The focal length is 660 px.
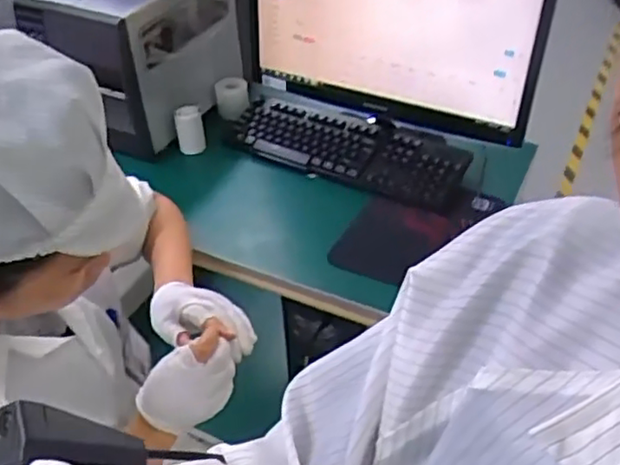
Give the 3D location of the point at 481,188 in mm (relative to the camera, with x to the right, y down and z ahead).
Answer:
(278, -71, 1064)

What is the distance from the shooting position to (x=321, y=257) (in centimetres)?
98.0

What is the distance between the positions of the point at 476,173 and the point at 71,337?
668 mm

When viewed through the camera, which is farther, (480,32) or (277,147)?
(277,147)

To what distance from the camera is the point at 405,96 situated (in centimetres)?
111.2

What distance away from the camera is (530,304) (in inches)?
10.57

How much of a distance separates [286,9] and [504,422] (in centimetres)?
98.7

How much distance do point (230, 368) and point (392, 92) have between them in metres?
0.59

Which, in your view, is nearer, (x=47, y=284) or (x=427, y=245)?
(x=47, y=284)

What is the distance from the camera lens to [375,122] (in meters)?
1.14

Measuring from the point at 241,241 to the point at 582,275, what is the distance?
78.1 centimetres

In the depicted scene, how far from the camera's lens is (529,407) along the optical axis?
0.25 meters

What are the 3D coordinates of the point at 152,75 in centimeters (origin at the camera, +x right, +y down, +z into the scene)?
(-26.7, -26.4, 111.1)

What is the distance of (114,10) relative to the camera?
102.3 cm

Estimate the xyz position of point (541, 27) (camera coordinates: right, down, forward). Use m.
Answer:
(0.316, -0.280, 0.899)

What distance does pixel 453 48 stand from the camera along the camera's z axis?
39.36 inches

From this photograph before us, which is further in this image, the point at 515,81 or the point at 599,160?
the point at 599,160

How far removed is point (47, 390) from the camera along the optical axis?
2.234ft

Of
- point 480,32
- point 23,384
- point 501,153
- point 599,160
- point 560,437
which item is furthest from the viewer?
point 599,160

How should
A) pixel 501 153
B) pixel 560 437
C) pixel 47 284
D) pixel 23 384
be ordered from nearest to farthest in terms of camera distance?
pixel 560 437 < pixel 47 284 < pixel 23 384 < pixel 501 153

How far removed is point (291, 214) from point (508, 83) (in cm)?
38.5

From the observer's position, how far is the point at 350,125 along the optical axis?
1150 mm

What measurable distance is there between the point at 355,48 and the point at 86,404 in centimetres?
69.9
